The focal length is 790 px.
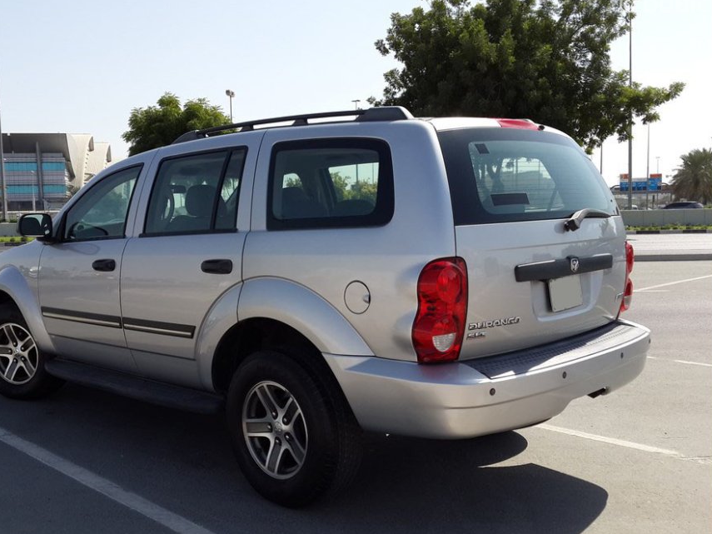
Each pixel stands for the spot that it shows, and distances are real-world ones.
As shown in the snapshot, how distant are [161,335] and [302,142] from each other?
140 centimetres

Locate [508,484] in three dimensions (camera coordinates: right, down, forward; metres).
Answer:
(0.80, 1.15, 4.24)

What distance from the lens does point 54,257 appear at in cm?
535

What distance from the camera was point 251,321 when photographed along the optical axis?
408 centimetres

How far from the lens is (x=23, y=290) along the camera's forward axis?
220 inches

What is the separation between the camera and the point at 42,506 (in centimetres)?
382

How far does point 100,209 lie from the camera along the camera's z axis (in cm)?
522

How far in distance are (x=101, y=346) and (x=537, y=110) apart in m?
22.0

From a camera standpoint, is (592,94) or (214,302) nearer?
(214,302)

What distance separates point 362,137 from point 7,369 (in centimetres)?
364

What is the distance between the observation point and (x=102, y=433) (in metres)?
5.09

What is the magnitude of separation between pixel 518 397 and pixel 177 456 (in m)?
2.17

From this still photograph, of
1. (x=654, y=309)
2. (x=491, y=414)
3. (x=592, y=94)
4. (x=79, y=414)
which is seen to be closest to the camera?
(x=491, y=414)

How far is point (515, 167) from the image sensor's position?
13.0ft

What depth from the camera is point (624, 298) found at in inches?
181

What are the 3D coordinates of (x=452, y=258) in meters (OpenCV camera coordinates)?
(0.41, -0.04, 3.45)

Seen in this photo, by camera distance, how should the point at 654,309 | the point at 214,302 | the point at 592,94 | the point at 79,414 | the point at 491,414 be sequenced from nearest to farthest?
the point at 491,414 < the point at 214,302 < the point at 79,414 < the point at 654,309 < the point at 592,94

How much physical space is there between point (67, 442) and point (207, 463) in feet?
3.39

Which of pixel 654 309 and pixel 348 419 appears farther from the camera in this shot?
pixel 654 309

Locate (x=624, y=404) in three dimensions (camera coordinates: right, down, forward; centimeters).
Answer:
(193, 99, 588)

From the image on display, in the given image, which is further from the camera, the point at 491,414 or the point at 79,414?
the point at 79,414

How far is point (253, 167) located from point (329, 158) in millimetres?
465

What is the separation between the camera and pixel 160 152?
492 centimetres
